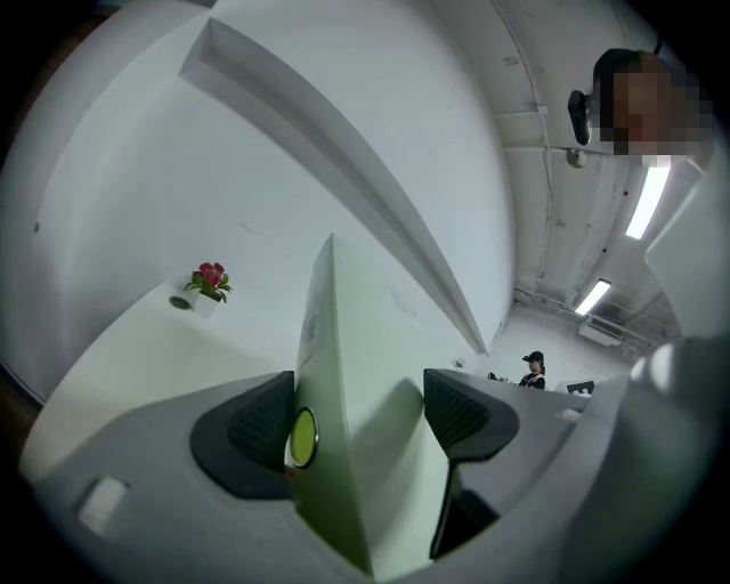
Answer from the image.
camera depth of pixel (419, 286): 116.0 cm
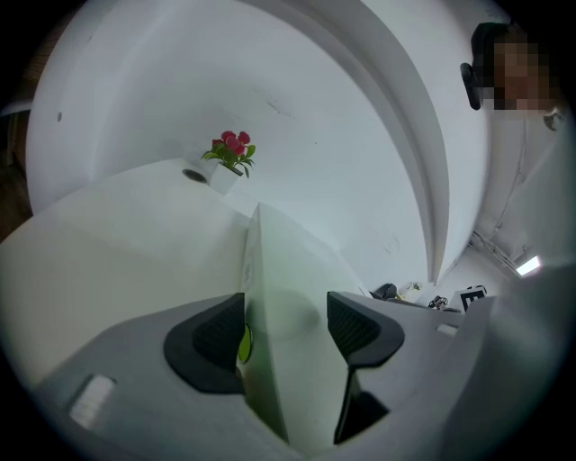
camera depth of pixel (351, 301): 6.9 cm
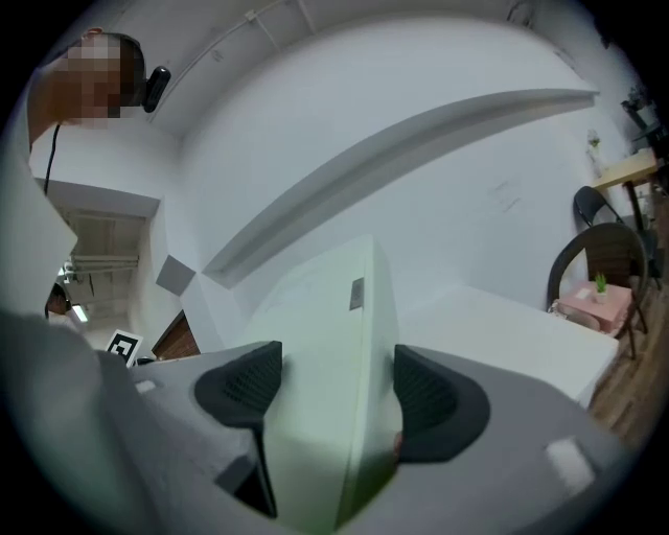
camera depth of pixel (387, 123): 51.3 cm
